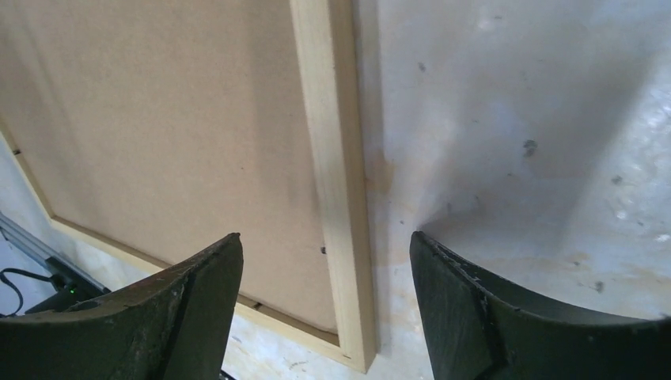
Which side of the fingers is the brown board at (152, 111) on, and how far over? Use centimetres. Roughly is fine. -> Roughly 11 cm to the left for the brown board at (152, 111).
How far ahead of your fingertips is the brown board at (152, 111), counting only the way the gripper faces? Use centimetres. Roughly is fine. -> 9 cm in the pointing direction.
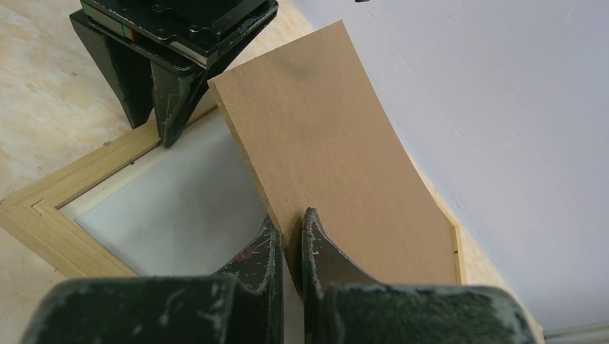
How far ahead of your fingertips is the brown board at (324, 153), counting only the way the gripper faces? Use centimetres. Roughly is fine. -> 6 cm in the pointing direction.
